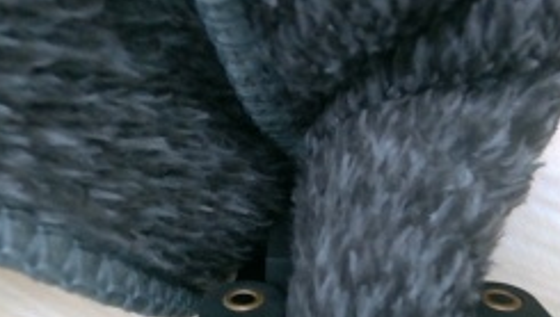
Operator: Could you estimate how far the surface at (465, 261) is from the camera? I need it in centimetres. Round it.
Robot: 7 centimetres
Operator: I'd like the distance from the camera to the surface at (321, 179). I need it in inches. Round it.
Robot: 3 inches
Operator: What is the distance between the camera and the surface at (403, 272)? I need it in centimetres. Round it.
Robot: 7 centimetres
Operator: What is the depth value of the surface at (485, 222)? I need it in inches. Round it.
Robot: 3 inches
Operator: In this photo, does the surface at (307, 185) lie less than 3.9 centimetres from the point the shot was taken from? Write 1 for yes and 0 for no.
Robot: 0
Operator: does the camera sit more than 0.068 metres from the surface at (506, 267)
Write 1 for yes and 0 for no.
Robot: 1
